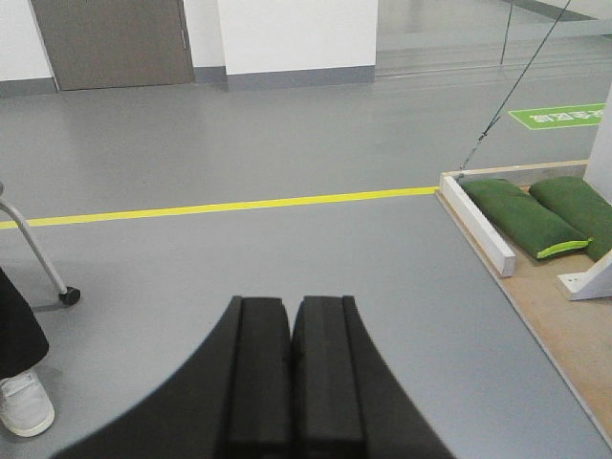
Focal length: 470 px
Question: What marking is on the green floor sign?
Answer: It has white lettering or characters on it.

Question: Pixel (297, 109) closer than 1 m to the lens?
Answer: no

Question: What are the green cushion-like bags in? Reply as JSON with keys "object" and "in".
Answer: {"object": "green cushion-like bags", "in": "shallow wooden tray-like frame"}

Question: Find the depth of the chair caster at (68, 295).
Answer: 1.40 m

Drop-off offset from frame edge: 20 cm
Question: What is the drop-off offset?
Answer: The drop-off offset from the frame edge is 20 cm.

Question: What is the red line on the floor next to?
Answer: The long floor line is yellow, not red.

